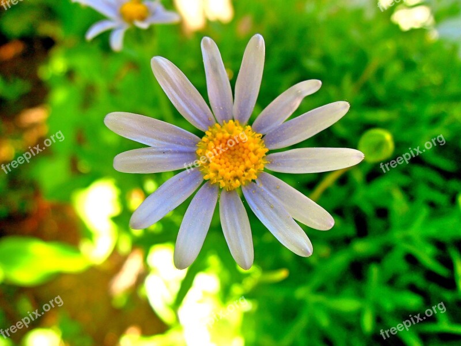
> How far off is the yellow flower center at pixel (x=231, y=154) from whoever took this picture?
It's roughly 7.9 cm from the lens.
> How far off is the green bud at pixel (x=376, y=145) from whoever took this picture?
It's roughly 8.1 cm from the lens.
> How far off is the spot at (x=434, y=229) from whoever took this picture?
It's roughly 8.9 cm from the lens.
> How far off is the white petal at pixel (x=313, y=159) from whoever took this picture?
It's roughly 7.4 cm from the lens.
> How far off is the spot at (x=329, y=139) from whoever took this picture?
It's roughly 10.8 cm from the lens.
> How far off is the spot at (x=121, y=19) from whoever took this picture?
It's roughly 9.4 cm from the lens.
